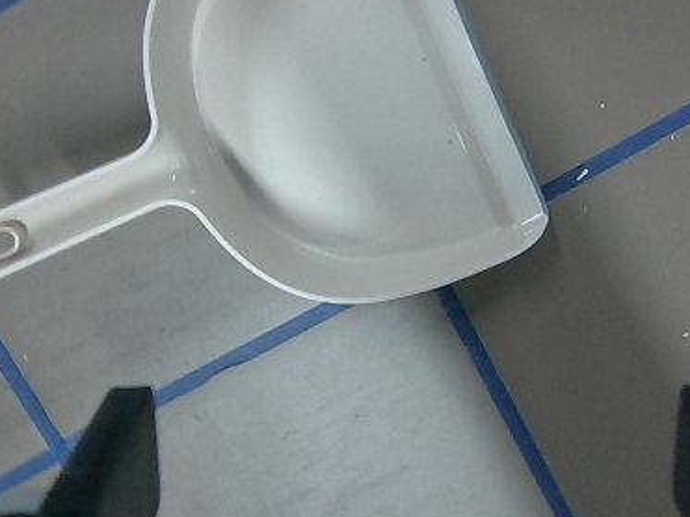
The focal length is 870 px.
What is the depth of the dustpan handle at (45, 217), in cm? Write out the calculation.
True size ~ 2.9 cm
Edge pixels: (35, 194), (60, 250)
Apparent size = sqrt((60 - 35)**2 + (250 - 194)**2) = 61 px
Distance from the camera = focal length * true size / apparent size = 870 * 2.9 / 61 = 41.4 cm
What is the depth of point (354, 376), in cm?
49.7
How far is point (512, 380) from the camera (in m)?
0.497
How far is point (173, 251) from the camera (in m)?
0.487
